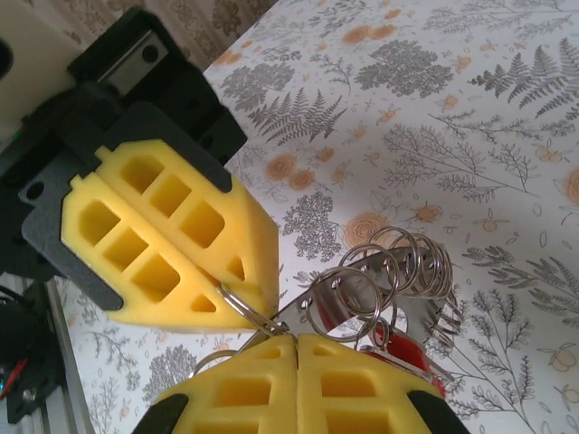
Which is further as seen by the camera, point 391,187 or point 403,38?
point 403,38

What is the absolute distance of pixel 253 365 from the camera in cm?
7.3

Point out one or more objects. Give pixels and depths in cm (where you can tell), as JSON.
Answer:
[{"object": "red-headed key", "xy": [409, 351], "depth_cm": 14.6}, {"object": "keyring", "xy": [380, 280]}]

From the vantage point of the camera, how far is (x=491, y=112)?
32.5 cm

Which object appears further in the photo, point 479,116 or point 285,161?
point 285,161

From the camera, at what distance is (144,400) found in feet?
1.065

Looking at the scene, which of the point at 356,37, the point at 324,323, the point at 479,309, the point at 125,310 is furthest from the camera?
the point at 356,37

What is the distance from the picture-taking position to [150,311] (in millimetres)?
92

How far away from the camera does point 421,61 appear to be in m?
0.406

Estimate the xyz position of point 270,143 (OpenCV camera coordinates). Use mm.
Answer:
(-28, -94, 451)

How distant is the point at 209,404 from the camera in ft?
0.199

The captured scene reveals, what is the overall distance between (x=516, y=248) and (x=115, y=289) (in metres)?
0.262

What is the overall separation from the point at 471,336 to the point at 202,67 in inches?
28.29

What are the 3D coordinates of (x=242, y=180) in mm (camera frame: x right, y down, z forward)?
(-62, -45, 437)

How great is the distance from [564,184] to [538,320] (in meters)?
0.108

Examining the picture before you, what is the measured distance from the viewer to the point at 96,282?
94mm

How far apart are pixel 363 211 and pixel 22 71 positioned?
0.273m

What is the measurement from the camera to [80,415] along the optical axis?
35.1cm
